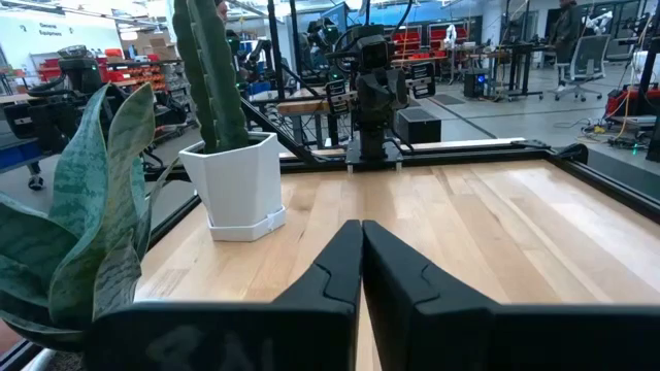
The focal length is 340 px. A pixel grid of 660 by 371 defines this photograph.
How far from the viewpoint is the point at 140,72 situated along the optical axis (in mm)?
4211

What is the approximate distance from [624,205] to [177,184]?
0.86 m

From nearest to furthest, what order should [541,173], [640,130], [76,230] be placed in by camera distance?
1. [76,230]
2. [541,173]
3. [640,130]

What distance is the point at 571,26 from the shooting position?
4580 millimetres

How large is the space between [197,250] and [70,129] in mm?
383

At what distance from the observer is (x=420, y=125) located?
2.55m

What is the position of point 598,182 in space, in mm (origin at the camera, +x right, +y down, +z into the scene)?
(448, -3, 549)

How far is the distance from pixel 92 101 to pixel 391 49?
47.5cm

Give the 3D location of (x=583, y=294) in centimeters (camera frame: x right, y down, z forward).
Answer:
(25.7, 11.1, 33.3)

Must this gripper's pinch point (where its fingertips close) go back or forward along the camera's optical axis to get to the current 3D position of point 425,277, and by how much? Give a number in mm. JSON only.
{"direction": "back", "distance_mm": 41}

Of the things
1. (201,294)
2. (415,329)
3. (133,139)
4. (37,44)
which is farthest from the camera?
(37,44)

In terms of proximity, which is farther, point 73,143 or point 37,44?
point 37,44

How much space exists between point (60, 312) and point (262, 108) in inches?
75.20

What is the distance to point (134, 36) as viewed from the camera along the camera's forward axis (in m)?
4.44

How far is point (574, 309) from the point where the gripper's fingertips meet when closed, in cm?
7.6

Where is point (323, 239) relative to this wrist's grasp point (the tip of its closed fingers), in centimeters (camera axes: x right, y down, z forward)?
(-1.9, 6.1, 37.6)

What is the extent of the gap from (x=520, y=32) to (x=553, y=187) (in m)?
5.49

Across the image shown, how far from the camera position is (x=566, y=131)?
343.5 centimetres

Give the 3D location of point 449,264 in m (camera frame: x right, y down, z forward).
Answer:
(0.145, 0.096, 0.401)

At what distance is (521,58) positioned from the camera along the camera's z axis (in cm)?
509.2

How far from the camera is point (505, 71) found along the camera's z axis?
17.256ft

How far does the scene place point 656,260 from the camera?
37.1 cm

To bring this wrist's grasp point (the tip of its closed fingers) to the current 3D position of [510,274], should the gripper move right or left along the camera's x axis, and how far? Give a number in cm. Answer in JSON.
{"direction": "right", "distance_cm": 19.4}

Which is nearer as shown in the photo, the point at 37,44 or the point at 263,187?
the point at 263,187

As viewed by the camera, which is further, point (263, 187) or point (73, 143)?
point (263, 187)

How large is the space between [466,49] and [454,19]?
0.49m

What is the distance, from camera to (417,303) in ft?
0.20
